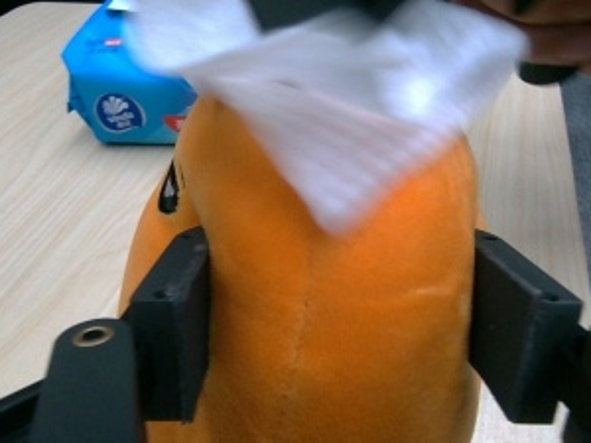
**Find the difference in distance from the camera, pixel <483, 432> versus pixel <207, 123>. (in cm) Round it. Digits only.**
8

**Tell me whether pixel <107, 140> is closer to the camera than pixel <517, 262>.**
no

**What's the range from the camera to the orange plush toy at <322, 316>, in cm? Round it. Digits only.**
7

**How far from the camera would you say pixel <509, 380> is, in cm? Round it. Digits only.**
7

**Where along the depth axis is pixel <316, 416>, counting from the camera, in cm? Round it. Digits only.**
8

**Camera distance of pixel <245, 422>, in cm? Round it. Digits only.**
8

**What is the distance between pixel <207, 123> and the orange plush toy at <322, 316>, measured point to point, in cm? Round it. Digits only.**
4

